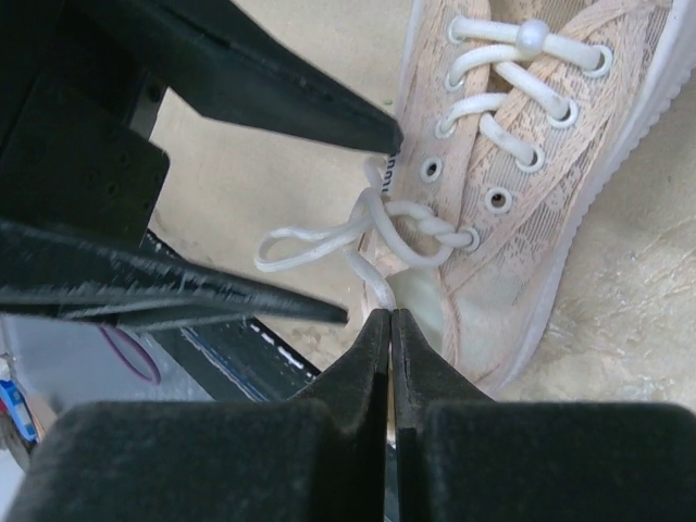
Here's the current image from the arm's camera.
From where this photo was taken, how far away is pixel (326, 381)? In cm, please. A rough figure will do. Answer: 9 cm
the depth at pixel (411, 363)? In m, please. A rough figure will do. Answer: 0.10 m
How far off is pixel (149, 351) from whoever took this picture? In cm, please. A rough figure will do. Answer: 51 cm
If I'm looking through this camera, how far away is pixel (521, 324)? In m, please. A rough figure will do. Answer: 0.17 m
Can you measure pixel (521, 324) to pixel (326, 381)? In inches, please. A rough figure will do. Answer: 4 in
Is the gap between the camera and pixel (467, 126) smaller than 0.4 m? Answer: yep
